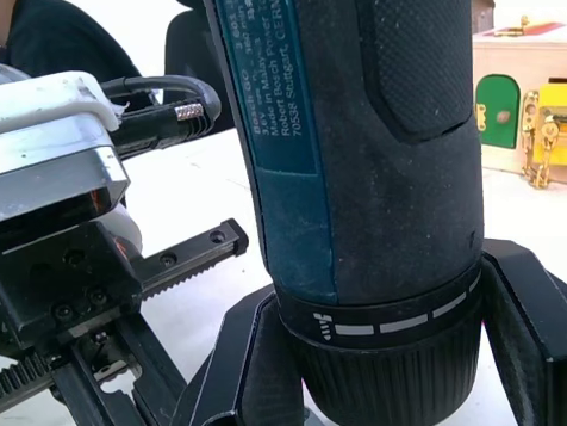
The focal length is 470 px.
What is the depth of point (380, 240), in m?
0.07
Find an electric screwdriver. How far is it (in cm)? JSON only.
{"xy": [348, 61], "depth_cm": 5.7}
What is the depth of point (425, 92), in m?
0.06
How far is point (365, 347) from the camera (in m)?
0.07
